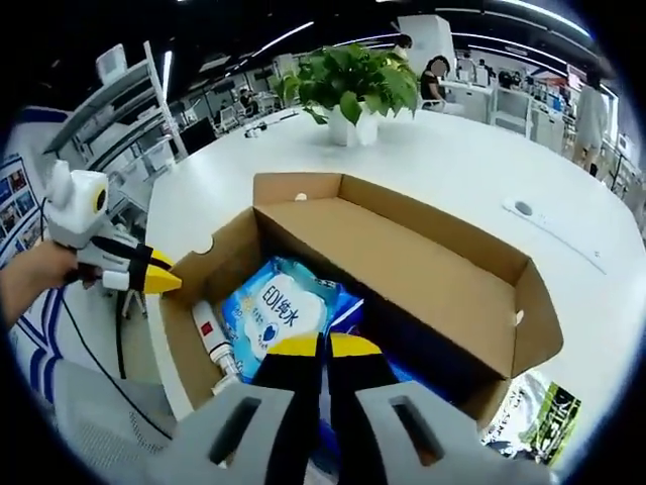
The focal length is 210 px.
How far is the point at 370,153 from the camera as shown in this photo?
49.1 centimetres

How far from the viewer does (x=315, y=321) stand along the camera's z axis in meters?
0.131

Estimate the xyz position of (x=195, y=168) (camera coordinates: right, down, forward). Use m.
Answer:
(-0.608, -0.333, 0.835)

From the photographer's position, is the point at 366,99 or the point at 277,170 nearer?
the point at 366,99

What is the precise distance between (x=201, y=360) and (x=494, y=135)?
0.911 m

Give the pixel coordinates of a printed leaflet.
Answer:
(529, 408)

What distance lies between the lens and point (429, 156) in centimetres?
43.2

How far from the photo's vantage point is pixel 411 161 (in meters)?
0.428

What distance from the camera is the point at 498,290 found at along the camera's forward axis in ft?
0.505

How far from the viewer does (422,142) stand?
0.492 m

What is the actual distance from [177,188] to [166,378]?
0.759 m

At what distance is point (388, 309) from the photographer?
0.132m

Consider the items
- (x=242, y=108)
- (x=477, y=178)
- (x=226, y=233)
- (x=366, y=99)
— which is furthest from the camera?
(x=242, y=108)

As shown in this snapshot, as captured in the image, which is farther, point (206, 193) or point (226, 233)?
point (206, 193)

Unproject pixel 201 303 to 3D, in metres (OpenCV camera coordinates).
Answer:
(-0.154, 0.081, 0.227)

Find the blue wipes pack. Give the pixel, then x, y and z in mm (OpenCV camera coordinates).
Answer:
(270, 313), at (-40, 56, 148)

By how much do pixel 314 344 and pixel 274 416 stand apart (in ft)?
0.171

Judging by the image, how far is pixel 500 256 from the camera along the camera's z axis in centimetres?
17.7

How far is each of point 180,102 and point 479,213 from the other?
668.4cm
